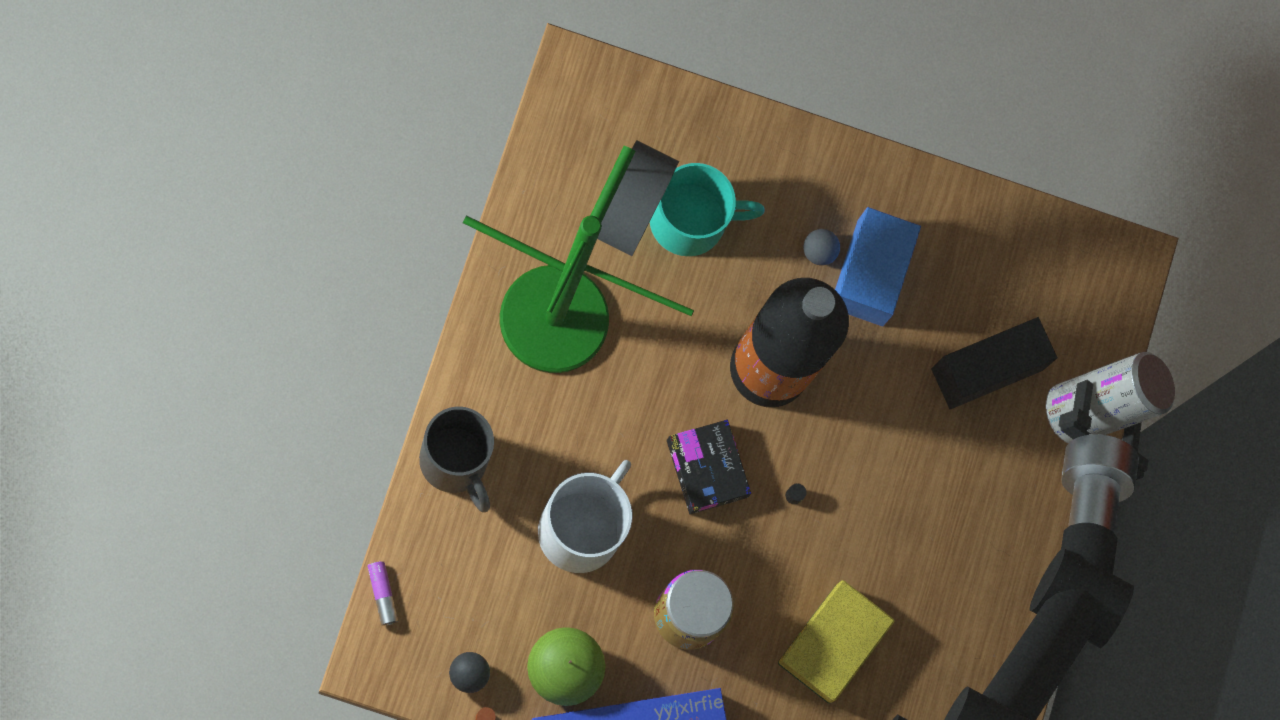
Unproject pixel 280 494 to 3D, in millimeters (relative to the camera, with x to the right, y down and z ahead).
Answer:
(-491, 184, 4114)

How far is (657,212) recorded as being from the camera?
3231mm

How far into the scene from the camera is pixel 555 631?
313.1cm

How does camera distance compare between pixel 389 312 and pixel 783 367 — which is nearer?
pixel 783 367

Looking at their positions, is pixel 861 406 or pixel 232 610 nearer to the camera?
pixel 861 406

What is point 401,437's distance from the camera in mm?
4150

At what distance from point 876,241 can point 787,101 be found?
43.02 inches

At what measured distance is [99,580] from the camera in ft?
13.32

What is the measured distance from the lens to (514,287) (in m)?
3.25

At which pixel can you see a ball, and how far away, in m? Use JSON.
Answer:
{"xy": [821, 247], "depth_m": 3.268}

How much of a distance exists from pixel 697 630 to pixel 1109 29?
163.0 centimetres

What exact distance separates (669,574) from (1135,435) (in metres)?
0.52

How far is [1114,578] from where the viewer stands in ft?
9.65

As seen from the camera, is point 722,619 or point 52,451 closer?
point 722,619

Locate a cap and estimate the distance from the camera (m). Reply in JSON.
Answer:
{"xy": [795, 493], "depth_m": 3.223}

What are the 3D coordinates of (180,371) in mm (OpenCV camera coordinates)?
(-630, 16, 4134)

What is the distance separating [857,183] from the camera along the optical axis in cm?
333.0

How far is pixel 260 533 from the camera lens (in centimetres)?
410.0

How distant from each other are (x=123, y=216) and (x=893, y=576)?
1.42 m
